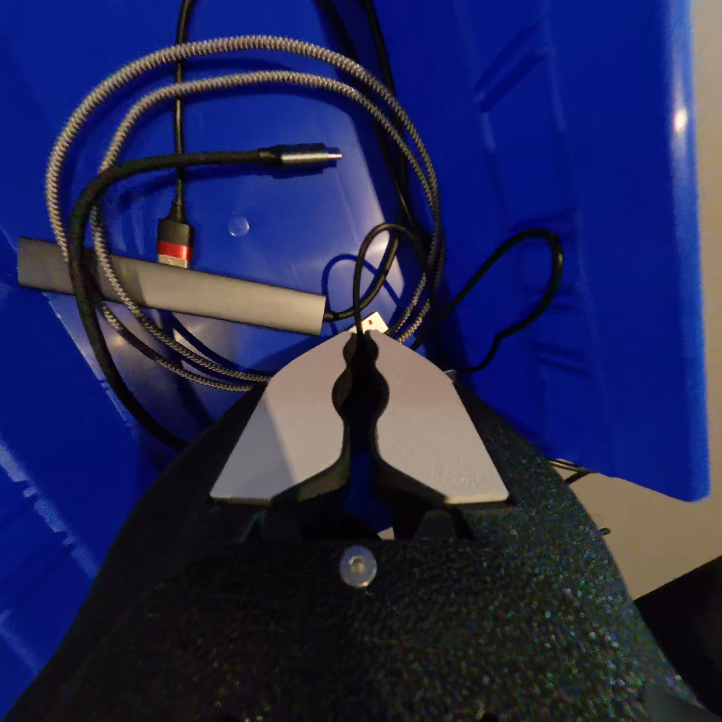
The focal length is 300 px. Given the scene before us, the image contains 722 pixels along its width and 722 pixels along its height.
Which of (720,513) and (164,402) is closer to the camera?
(164,402)

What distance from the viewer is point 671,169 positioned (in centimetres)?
6.6

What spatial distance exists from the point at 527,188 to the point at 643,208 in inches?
1.35

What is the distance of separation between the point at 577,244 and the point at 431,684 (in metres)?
0.108

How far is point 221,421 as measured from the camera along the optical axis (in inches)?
3.22

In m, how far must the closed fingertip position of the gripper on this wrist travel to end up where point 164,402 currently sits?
0.106

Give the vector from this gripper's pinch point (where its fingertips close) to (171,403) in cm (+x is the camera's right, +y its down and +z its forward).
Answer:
(-9.8, 3.1, 1.2)

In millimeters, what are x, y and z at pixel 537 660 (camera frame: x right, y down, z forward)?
(24, 40, 41)

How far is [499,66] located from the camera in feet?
0.297

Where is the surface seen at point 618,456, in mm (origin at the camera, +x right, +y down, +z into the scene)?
(91, 34, 108)

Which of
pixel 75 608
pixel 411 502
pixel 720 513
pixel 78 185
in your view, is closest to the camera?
pixel 411 502

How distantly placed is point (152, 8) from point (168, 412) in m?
0.172

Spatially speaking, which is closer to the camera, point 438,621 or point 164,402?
point 438,621

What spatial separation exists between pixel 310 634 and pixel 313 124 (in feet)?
0.576

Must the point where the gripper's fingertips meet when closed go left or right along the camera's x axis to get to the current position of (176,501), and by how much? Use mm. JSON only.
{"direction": "left", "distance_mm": 38}

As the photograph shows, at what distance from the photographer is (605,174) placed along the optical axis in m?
0.077

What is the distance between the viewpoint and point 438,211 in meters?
0.141

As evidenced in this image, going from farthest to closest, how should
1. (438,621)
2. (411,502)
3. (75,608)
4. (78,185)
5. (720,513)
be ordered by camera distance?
(720,513), (78,185), (75,608), (411,502), (438,621)

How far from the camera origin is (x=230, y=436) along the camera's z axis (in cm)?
7.8

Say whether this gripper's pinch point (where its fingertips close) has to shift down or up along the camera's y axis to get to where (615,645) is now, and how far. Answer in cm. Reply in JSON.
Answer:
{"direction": "down", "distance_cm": 5.1}

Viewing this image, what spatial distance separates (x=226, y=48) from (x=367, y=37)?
0.200ft

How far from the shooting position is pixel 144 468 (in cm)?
15.5

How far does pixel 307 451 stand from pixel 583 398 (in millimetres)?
102

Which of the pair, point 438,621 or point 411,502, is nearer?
point 438,621

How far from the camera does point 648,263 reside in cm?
7.6

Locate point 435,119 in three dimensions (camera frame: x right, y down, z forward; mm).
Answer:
(30, -98, 123)

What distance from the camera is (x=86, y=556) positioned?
0.117m
